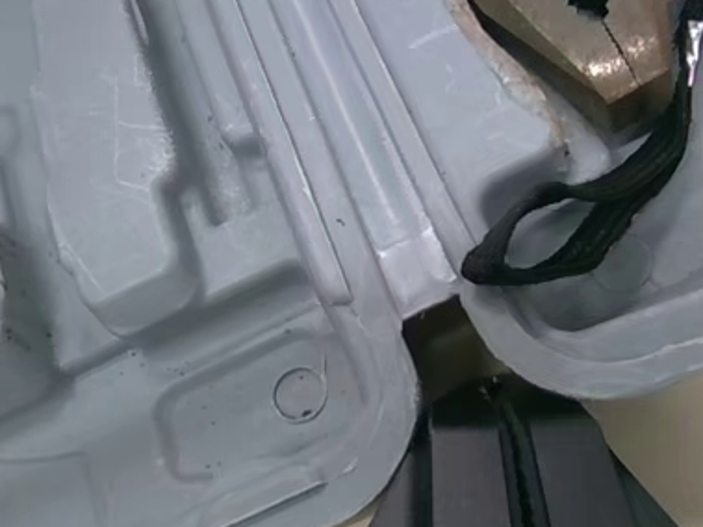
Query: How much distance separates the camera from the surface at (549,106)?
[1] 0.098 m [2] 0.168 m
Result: 1
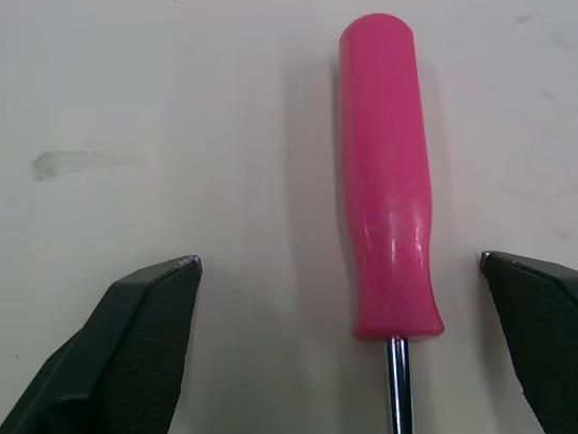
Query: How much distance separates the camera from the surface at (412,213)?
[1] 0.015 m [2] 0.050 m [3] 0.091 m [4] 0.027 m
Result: 3
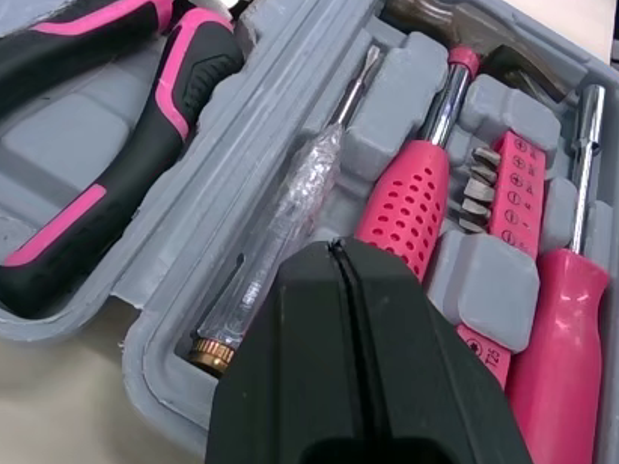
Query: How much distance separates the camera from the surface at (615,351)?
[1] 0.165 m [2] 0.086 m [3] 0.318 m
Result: 1
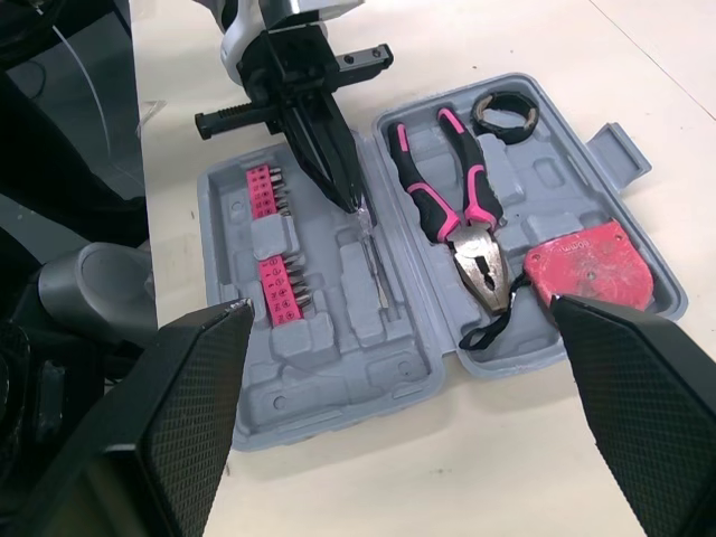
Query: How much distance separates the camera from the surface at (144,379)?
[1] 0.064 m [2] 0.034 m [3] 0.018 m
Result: 1
